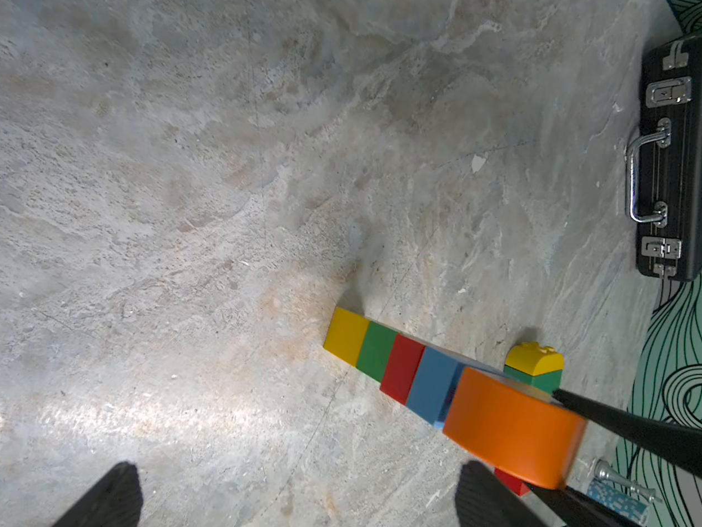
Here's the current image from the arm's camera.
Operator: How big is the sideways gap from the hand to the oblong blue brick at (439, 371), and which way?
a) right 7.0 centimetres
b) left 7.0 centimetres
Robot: a
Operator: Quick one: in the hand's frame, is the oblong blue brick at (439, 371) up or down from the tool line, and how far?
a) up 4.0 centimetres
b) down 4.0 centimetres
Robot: b
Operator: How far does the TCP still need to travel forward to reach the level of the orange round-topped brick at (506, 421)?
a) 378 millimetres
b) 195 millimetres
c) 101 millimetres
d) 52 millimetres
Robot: d
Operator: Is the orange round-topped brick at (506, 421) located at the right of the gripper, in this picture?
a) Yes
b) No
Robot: a
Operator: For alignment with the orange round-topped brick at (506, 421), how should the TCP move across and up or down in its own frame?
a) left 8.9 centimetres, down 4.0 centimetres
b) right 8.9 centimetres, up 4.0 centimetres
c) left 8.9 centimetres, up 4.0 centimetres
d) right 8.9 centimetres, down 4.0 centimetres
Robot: d
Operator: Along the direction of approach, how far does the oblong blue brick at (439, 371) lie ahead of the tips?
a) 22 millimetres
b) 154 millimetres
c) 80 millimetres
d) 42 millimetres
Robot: c
